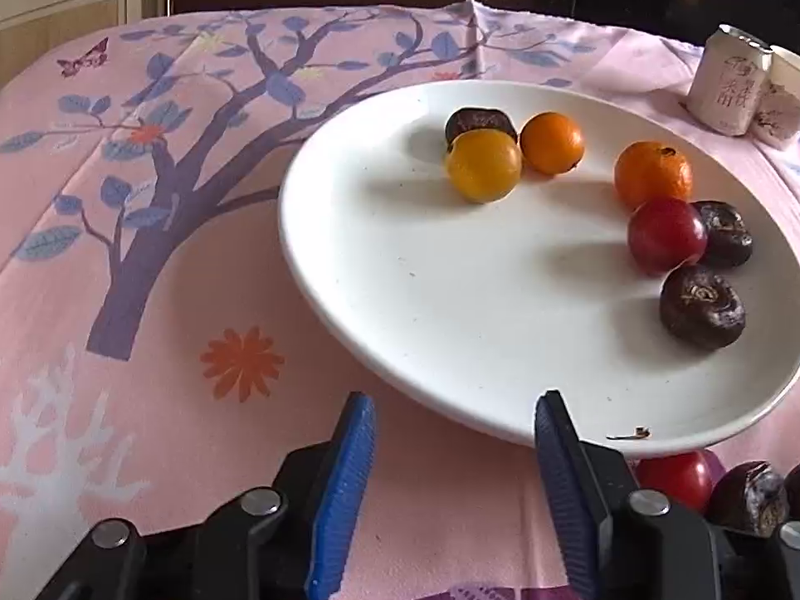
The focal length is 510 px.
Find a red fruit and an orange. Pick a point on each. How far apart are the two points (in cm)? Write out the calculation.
Red fruit: at (665, 234), depth ≈ 22.1 cm
Orange: at (550, 137), depth ≈ 27.1 cm
Difference in the image plane ≈ 7.3 cm
Depth difference = 27.1 - 22.1 = 5.0 cm
Total distance = √(difference in the image plane² + depth difference²) = √(7.3² + 5.0²) = 8.8 cm
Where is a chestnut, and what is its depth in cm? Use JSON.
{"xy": [730, 246], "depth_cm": 23.9}
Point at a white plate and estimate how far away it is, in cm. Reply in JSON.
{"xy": [476, 309], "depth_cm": 21.1}
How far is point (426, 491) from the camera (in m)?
0.16
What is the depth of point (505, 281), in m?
0.22
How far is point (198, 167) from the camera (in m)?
0.26
